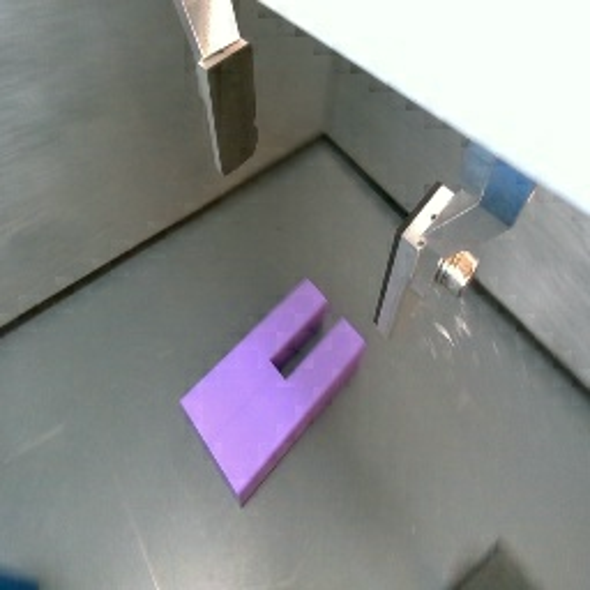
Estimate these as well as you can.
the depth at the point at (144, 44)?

Looks like 25.6 cm.

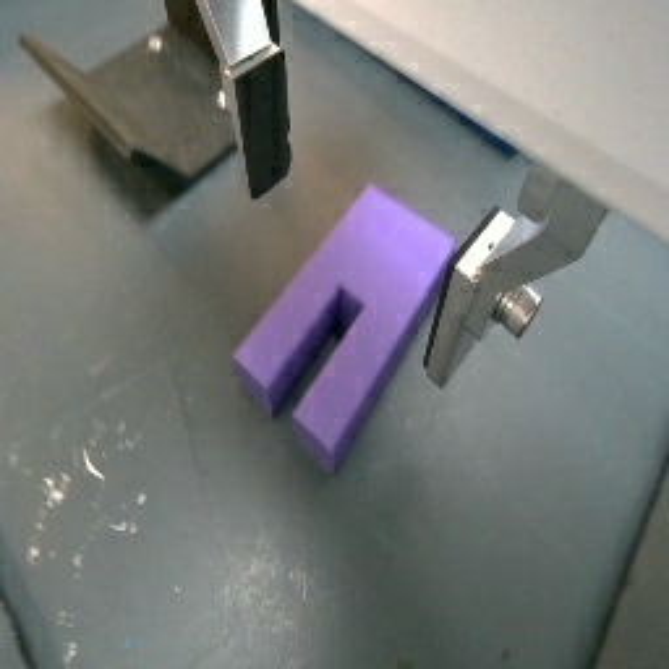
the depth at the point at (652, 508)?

Looks like 15.6 cm.

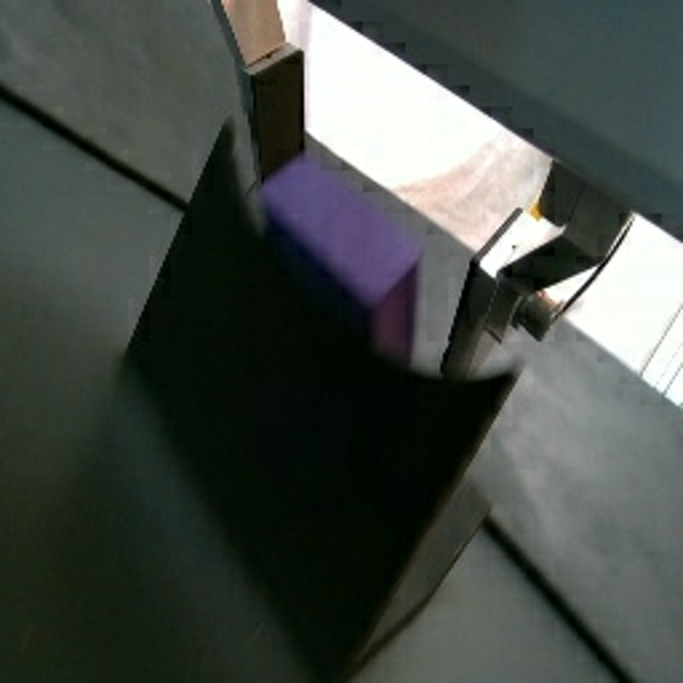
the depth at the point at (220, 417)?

Looks like 13.3 cm.

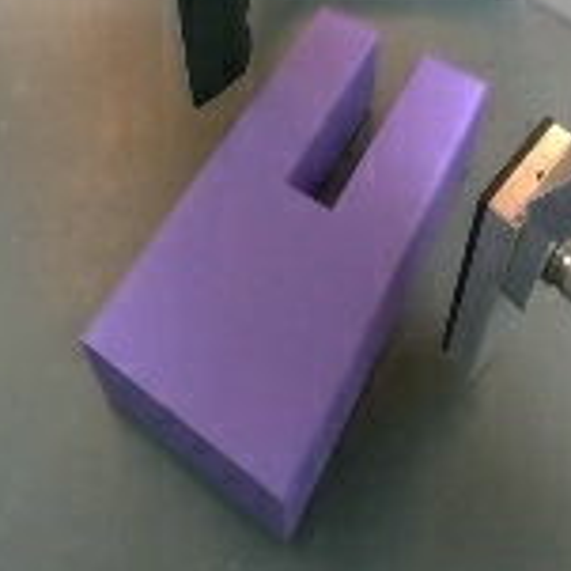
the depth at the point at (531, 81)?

Looks like 18.5 cm.

